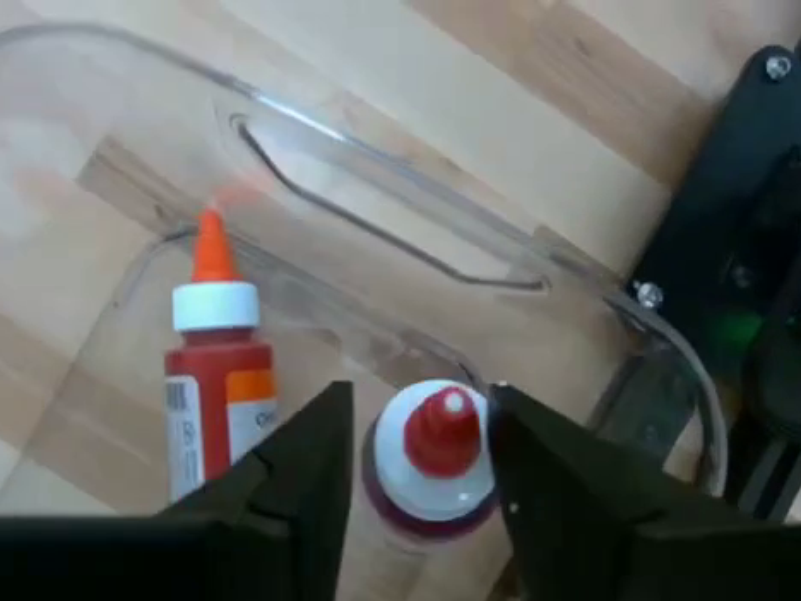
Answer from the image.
Suppose someone mistakenly exchanged the positions of the red-capped bottle seen at [425, 461] and the orange-tipped bottle seen at [219, 358]. Would the red-capped bottle seen at [425, 461] end up on the right or left of the orange-tipped bottle seen at [219, 358] from this camera's view? Answer: left
For a person standing opposite the camera and facing it, which side of the orange-tipped bottle seen at [219, 358] is the red-capped bottle seen at [425, 461] on from their point of view, right or left? Answer: left
Would the orange-tipped bottle seen at [219, 358] lead if the red-capped bottle seen at [425, 461] and the orange-tipped bottle seen at [219, 358] got reeled in toward the camera together? Answer: no
